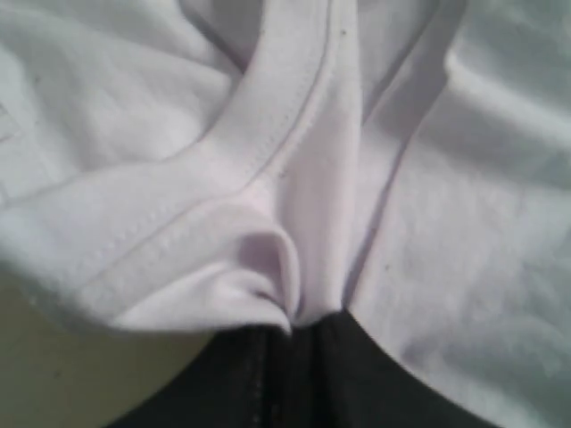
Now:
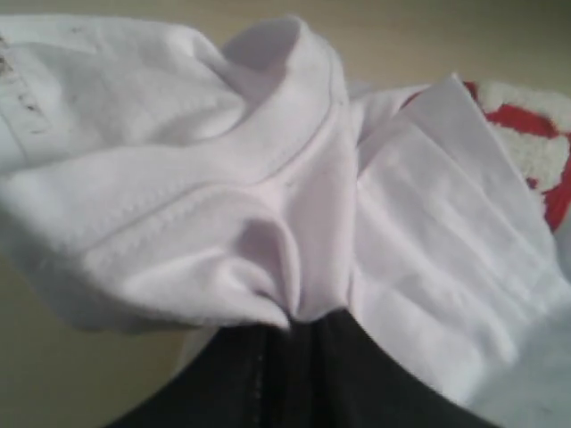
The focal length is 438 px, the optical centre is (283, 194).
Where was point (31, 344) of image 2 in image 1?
out of view
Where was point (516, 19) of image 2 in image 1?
out of view
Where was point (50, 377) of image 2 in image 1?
out of view
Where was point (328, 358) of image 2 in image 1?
on the gripper
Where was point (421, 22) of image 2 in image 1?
out of view
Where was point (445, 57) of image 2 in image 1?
out of view
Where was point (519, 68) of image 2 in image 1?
out of view
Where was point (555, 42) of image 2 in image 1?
out of view
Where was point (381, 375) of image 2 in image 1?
on the gripper
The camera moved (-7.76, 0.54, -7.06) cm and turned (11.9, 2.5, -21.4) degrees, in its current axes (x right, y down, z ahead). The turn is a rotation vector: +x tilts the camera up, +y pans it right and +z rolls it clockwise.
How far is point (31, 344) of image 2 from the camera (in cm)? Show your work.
Same point in image 1: out of view, so can't triangulate
Depth ≈ 18.9 cm
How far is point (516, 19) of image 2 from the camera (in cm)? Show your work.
Same point in image 1: out of view, so can't triangulate
Depth ≈ 27.8 cm
